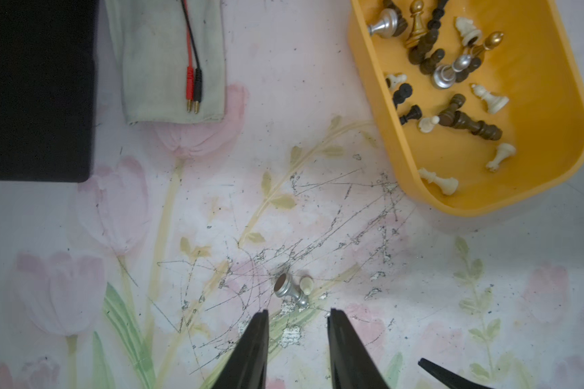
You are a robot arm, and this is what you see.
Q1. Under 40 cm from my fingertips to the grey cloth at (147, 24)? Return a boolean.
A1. True

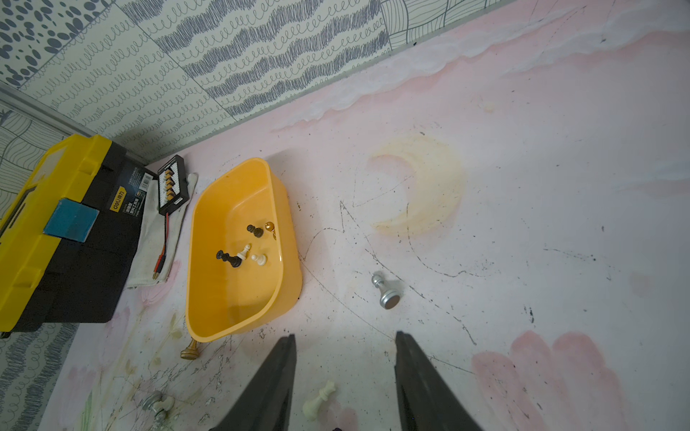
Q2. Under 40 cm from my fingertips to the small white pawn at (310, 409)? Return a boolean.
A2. True

